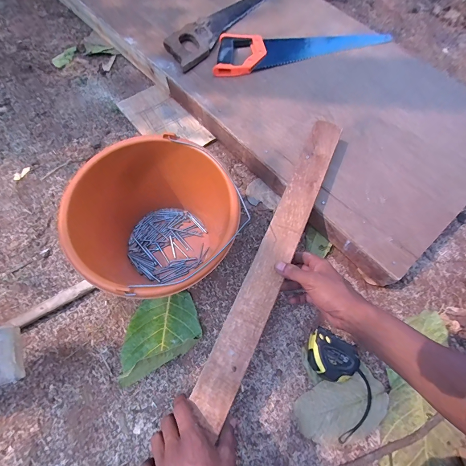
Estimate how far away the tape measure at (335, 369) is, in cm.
47.0
